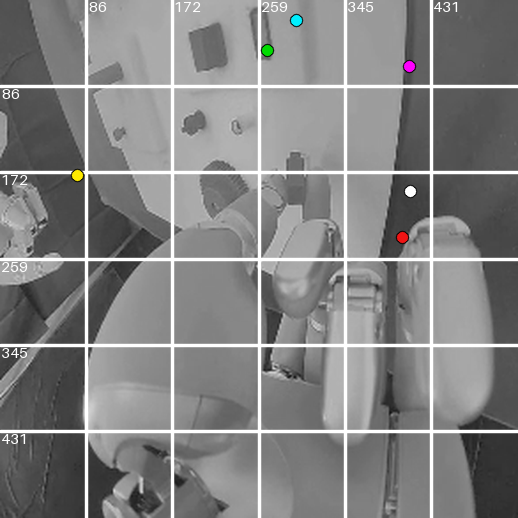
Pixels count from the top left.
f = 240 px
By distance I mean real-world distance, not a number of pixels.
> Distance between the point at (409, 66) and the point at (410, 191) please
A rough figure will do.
6 cm
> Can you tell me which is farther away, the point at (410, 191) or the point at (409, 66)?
the point at (410, 191)
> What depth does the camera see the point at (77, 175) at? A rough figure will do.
96 cm
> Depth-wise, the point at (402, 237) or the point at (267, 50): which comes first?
the point at (267, 50)
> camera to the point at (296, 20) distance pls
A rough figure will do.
10 cm
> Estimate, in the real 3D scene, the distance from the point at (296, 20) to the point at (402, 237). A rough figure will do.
13 cm
